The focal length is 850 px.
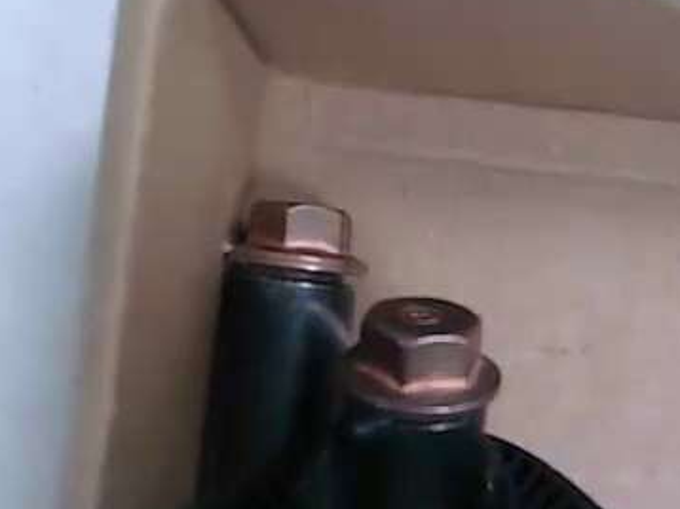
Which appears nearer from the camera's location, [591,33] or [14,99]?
[591,33]

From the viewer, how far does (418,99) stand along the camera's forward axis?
0.136m

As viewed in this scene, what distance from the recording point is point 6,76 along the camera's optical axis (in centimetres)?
14.2

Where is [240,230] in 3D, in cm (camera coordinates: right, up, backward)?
(-1.5, 0.3, -13.1)

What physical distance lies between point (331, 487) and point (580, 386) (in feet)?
0.143

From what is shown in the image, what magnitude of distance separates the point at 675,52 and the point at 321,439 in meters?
0.069

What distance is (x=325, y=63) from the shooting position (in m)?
0.128

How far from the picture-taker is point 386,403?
0.355 ft

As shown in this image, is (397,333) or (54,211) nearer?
(397,333)

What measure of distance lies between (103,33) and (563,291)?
83 millimetres

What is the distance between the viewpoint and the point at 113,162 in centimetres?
9.0

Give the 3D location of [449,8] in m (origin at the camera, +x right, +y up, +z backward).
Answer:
(0.013, 0.029, -0.102)

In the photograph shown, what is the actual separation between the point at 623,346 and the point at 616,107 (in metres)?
0.038

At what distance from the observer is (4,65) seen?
5.60 inches

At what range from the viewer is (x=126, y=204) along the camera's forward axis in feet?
0.295

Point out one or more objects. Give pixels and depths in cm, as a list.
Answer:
- sleeved bolt (415, 430): 10.9 cm
- cardboard box (665, 48): 10.5 cm

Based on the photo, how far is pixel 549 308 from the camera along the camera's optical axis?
0.134m
